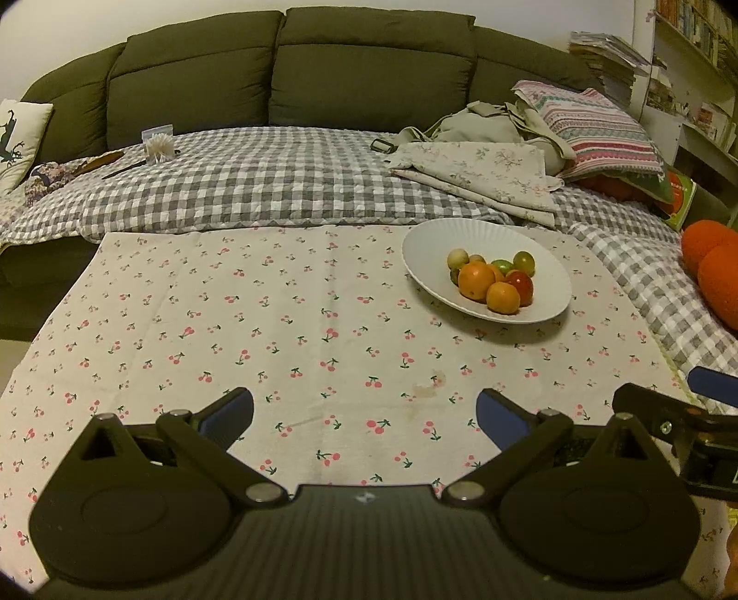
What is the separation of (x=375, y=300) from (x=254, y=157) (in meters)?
0.38

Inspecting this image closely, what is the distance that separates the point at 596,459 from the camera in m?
0.06

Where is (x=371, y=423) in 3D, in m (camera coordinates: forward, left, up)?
(0.262, -0.005, -0.089)

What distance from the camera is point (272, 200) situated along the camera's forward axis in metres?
0.48

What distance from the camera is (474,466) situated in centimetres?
23.4

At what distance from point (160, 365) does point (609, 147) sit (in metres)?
0.88

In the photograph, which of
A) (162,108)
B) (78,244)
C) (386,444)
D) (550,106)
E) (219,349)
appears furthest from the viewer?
(162,108)

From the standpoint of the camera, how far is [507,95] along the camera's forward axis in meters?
0.83

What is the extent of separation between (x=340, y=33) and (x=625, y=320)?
3.316 feet

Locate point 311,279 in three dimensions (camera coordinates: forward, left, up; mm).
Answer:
(399, 63, 37)

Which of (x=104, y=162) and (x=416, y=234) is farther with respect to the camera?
(x=104, y=162)

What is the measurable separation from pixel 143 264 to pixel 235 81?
714 millimetres

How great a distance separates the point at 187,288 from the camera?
37.9 cm

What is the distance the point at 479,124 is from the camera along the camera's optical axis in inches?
28.15

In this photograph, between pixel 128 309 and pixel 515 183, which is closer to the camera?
pixel 128 309

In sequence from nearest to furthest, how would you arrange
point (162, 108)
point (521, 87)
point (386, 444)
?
point (386, 444)
point (521, 87)
point (162, 108)

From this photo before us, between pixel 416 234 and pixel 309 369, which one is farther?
pixel 416 234

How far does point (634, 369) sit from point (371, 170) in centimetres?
49.3

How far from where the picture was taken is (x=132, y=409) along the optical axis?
9.71 inches

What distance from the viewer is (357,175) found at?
0.53 meters

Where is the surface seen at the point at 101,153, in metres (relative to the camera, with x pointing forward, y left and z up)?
(0.811, 0.884, 0.526)

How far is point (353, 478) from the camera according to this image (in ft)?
0.74

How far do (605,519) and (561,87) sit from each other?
49.40 inches
